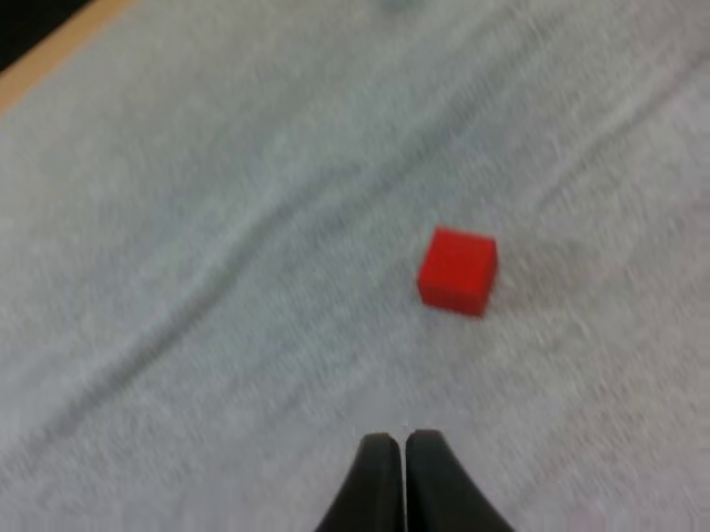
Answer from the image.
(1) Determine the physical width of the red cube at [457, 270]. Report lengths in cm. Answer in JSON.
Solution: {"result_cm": 4.6}
